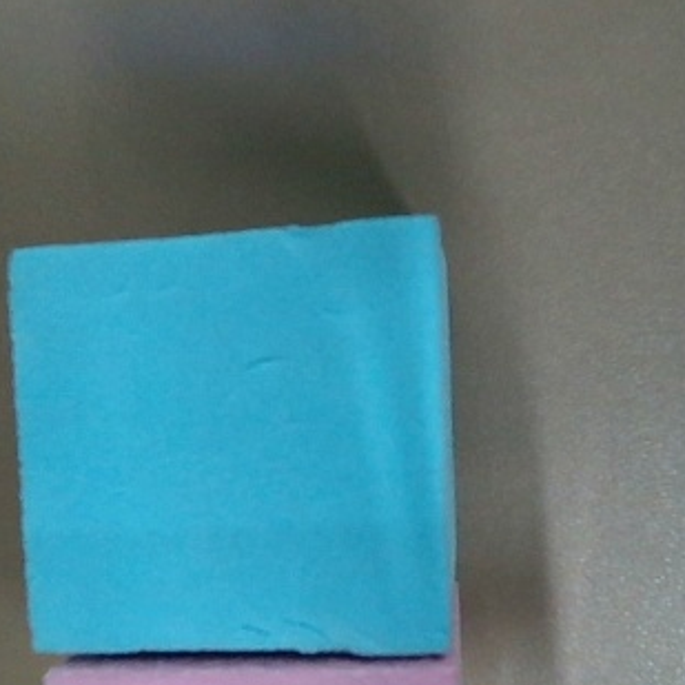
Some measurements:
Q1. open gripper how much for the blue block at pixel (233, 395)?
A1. Probably around 5.9 cm.

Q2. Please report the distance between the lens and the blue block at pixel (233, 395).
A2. About 11.6 cm from the camera.

